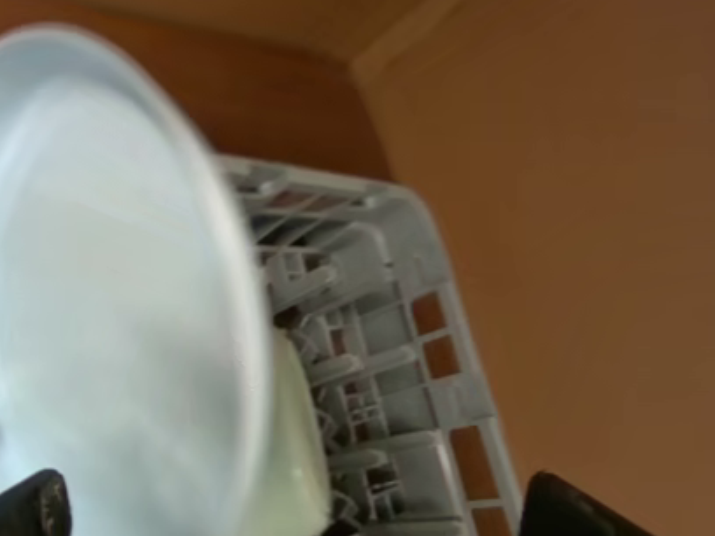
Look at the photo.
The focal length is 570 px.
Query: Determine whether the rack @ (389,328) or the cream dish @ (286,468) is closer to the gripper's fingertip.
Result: the cream dish
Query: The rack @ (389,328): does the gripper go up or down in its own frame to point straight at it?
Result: down
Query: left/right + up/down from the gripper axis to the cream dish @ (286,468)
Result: left by 0.2 inches / down by 3.9 inches
